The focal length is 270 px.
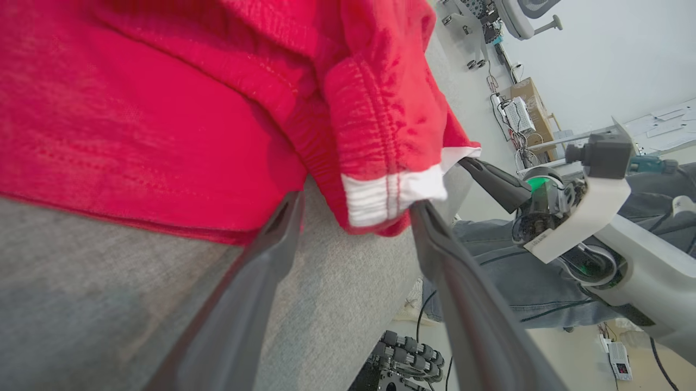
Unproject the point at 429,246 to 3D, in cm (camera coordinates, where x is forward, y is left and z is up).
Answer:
(8.0, -2.5, -1.8)

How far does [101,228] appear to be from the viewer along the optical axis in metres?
0.076

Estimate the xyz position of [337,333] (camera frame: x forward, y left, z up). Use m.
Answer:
(0.142, 0.005, -0.079)

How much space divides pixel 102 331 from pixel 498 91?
2.938 m

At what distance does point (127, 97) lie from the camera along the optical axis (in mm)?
85

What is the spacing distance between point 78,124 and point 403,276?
7.83 inches

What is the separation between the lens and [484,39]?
1.971 m

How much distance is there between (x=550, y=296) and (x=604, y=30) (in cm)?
327.5

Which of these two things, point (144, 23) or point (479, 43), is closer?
point (144, 23)

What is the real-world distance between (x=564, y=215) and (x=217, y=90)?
0.252m

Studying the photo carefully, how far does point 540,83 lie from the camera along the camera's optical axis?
111.79 inches

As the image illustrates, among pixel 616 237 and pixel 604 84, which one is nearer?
pixel 616 237

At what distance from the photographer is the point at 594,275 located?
216 millimetres

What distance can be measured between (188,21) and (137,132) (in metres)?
0.045

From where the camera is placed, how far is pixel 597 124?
274.0 cm

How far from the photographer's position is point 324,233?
143 mm

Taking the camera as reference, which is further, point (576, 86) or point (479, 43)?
point (576, 86)

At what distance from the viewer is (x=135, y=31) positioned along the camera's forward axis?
88 millimetres

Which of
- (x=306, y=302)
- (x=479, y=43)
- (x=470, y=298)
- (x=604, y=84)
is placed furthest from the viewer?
(x=604, y=84)

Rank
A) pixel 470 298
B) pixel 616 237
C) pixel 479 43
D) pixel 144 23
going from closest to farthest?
pixel 470 298 < pixel 144 23 < pixel 616 237 < pixel 479 43

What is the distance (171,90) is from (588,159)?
0.272 metres

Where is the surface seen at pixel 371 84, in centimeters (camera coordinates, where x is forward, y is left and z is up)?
(9.3, -0.9, 3.6)

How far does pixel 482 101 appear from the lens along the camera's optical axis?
1.908 metres
